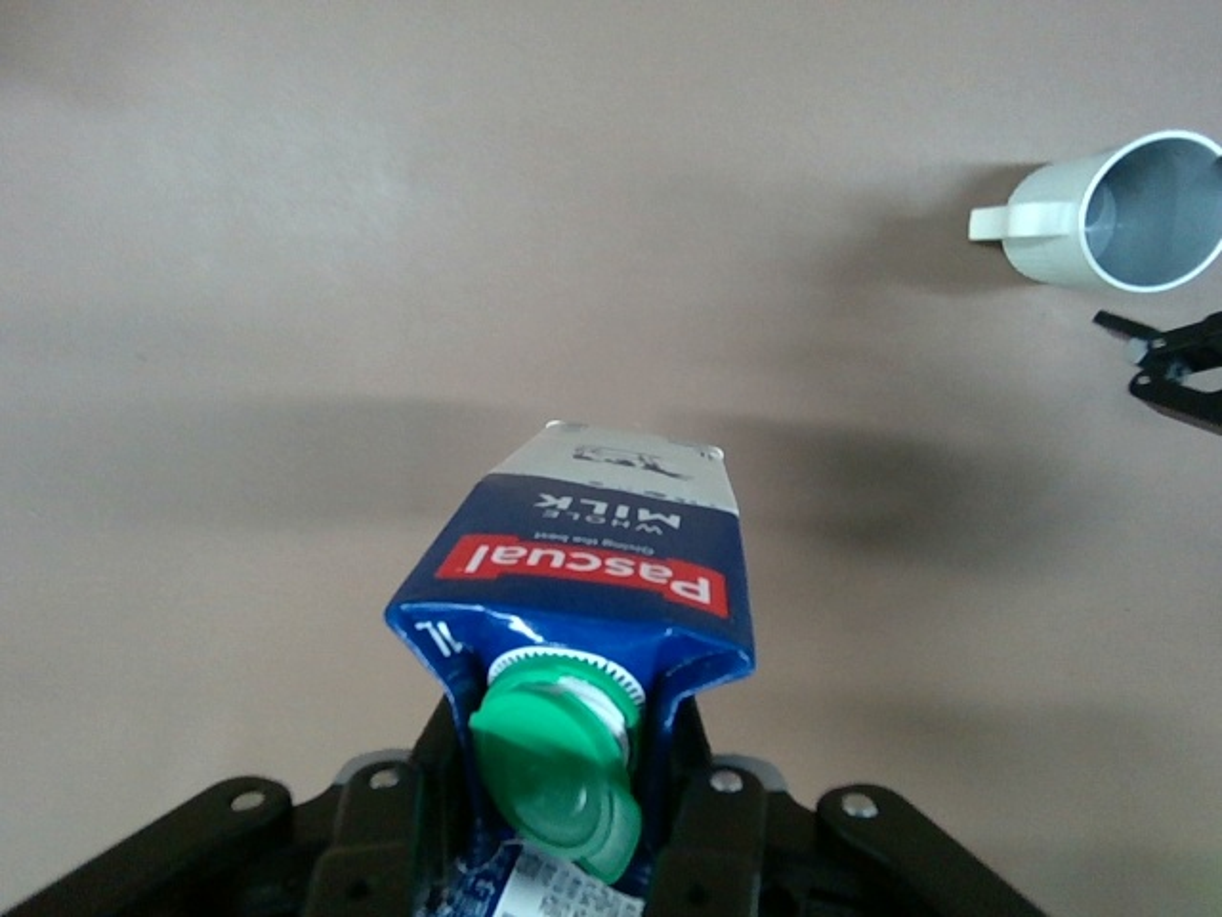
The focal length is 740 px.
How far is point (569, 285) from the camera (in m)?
0.50
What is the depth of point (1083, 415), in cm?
51.8
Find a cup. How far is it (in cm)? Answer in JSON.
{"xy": [1127, 218], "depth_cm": 46.8}
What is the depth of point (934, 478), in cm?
53.3
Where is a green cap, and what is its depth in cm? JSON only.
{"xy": [548, 749], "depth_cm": 11.9}
